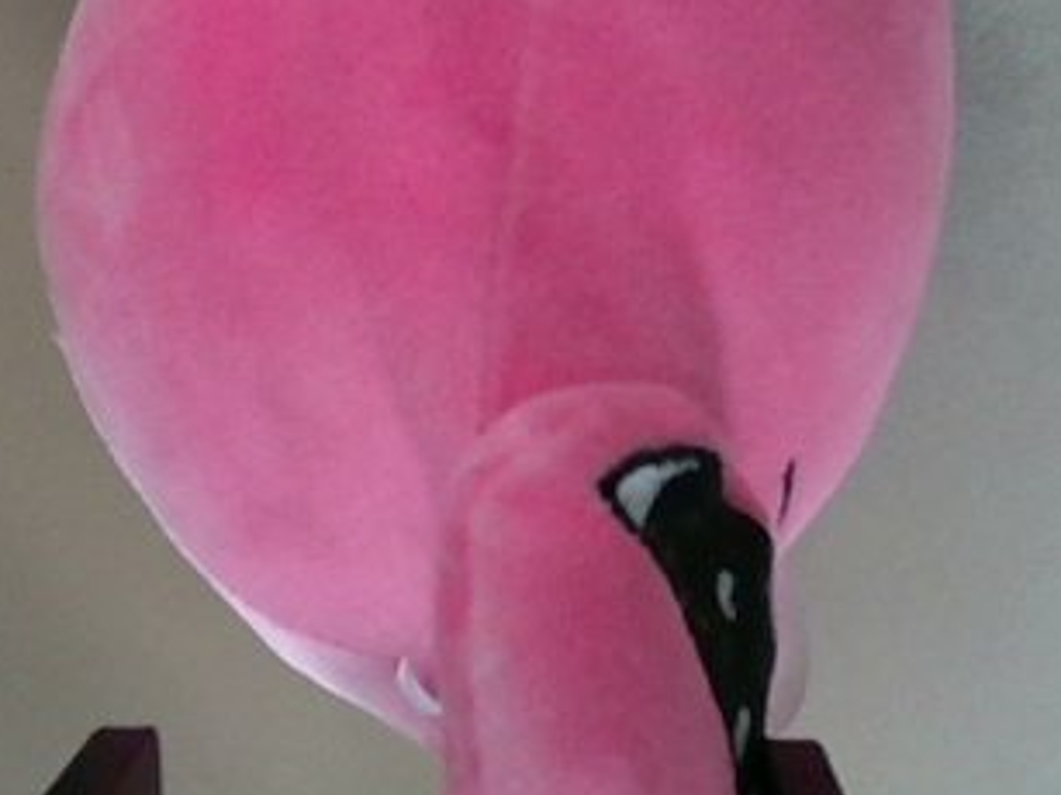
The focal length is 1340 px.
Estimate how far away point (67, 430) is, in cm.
37.3
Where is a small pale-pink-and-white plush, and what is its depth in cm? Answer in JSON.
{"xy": [502, 115], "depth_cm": 14.7}
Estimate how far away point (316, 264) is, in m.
0.152
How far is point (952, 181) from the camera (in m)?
0.280
